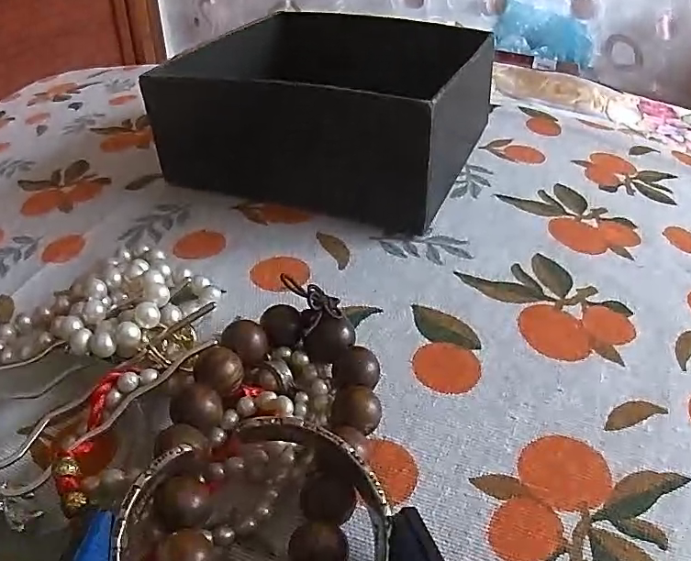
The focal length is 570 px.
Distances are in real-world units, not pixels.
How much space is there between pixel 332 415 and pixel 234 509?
3.6cm

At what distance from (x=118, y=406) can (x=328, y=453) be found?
60mm

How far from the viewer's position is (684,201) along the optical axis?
258 millimetres

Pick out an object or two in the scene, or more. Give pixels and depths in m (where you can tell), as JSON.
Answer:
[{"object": "pearl necklace", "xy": [109, 313]}, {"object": "open black box", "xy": [320, 120], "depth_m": 0.203}]

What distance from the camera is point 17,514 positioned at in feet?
0.393

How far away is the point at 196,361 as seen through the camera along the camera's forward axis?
5.90 inches

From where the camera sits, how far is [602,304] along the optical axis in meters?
0.192

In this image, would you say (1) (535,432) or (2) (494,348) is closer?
(1) (535,432)

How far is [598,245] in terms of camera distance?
0.726 ft

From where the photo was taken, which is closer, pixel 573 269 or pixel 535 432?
pixel 535 432

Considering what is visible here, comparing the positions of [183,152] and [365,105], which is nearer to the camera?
[365,105]

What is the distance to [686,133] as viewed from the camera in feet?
3.672

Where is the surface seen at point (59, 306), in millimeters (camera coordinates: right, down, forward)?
(-101, 7, 183)

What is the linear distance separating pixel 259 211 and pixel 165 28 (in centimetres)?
232.6

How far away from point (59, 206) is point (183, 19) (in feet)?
7.328

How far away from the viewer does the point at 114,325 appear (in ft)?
0.500

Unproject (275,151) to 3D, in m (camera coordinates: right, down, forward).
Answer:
(-0.026, -0.052, 0.221)

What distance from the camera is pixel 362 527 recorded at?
126mm
